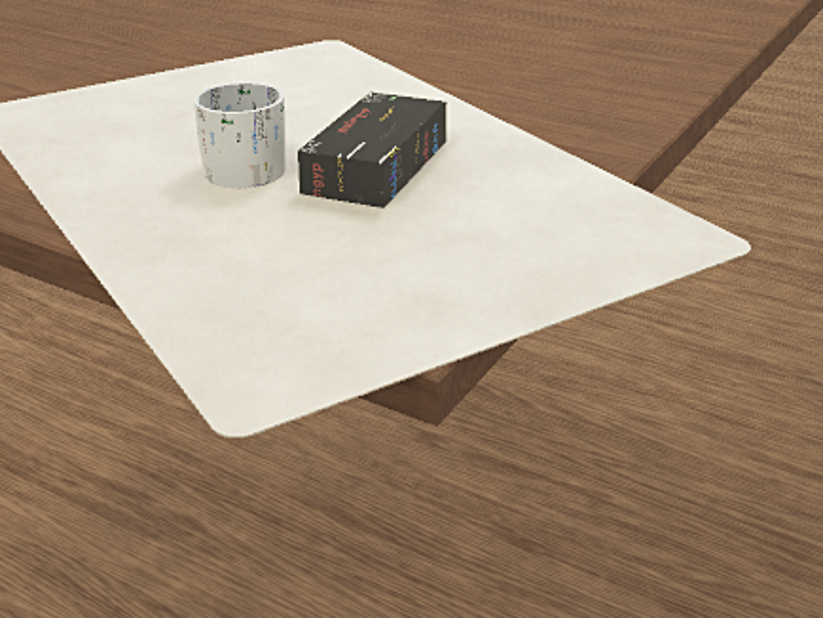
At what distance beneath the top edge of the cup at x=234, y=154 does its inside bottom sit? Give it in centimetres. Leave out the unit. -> 5
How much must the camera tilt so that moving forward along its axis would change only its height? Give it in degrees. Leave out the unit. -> 59
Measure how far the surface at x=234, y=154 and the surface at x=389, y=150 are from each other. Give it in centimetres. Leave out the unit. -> 10
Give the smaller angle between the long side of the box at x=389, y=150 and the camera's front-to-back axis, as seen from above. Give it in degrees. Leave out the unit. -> 21
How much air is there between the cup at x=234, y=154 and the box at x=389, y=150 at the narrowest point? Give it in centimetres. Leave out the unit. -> 2
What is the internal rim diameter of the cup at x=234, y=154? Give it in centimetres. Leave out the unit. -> 5
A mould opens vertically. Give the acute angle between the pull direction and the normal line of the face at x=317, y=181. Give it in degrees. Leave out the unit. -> 90
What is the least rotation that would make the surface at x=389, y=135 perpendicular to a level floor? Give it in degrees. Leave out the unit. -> 90
